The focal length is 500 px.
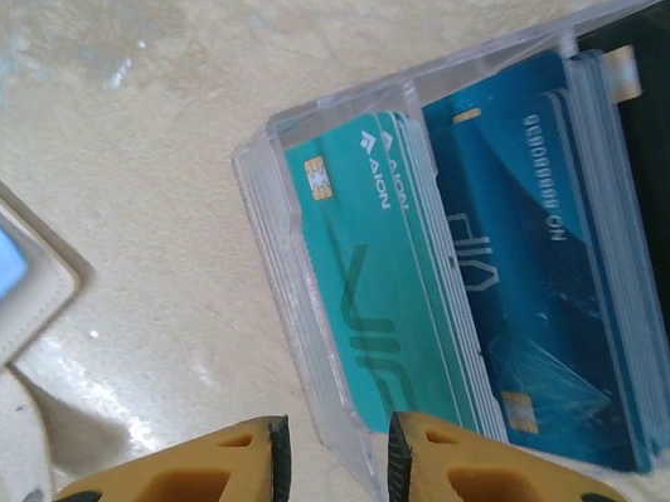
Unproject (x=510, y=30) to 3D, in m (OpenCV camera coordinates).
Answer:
(0.056, -0.070, 0.157)

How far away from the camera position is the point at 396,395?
0.417ft

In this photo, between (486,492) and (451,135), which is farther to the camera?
(451,135)

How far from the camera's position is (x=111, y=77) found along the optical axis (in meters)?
0.16

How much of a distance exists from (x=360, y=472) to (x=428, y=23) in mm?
151

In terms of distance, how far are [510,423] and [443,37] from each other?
0.12 m

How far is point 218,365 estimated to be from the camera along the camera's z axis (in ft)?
0.55

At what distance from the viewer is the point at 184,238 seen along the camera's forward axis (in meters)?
0.16

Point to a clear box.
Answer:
(304, 284)

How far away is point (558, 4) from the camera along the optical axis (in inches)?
6.16

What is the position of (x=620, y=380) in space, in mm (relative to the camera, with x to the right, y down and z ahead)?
(61, 28, 104)

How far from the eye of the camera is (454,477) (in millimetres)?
69

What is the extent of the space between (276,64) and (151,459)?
0.12 m

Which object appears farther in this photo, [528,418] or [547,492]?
[528,418]

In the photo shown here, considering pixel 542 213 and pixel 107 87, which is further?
pixel 107 87

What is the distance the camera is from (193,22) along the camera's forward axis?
0.16 m

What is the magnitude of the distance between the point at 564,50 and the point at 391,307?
6.7 centimetres

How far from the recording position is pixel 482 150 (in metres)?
0.11
